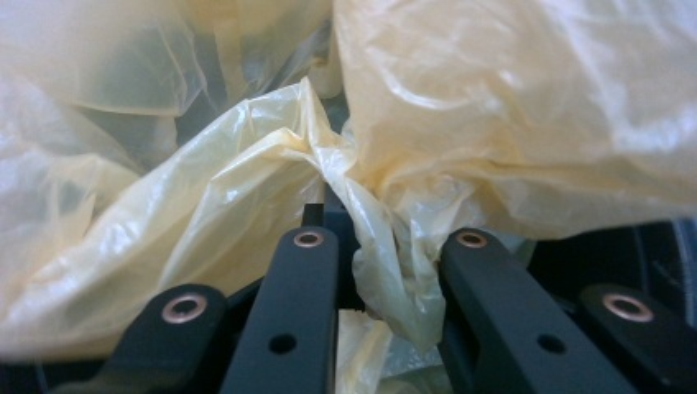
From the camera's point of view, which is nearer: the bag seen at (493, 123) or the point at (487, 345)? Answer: I'd say the point at (487, 345).
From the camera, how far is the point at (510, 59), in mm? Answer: Depth: 90 millimeters.
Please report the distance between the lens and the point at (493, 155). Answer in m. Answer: Estimated at 0.095 meters.
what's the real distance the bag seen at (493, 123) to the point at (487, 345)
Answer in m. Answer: The distance is about 0.057 meters.
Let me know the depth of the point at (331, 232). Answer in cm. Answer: 8.3 centimeters from the camera.
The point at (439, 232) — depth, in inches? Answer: It's about 3.5 inches away.
